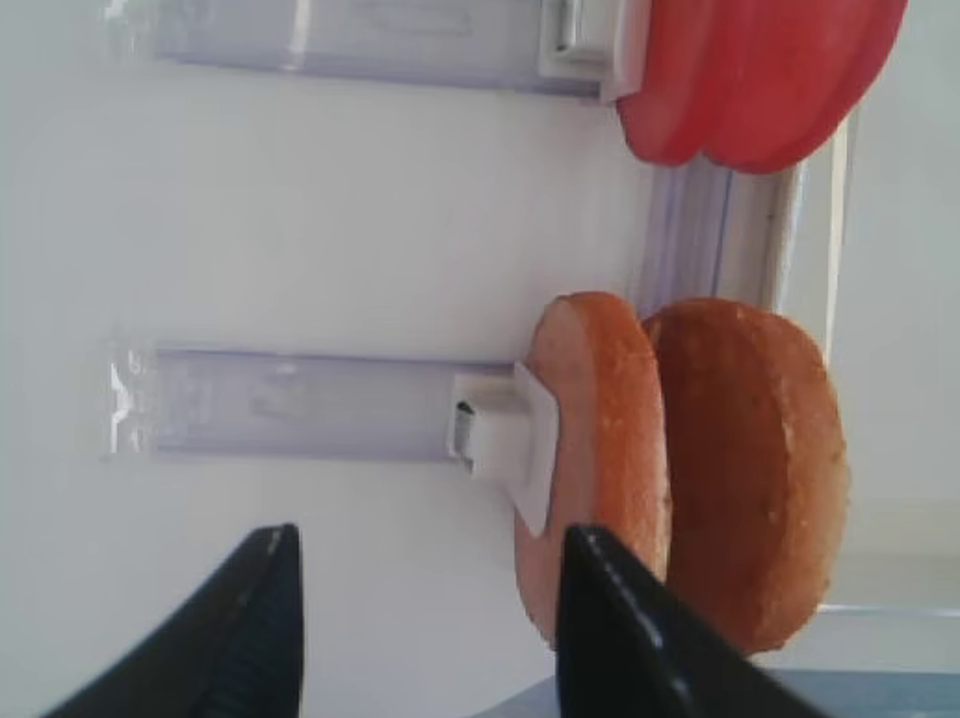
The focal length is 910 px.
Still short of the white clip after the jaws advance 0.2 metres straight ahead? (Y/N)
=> N
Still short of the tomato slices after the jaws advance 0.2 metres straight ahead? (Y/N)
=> N
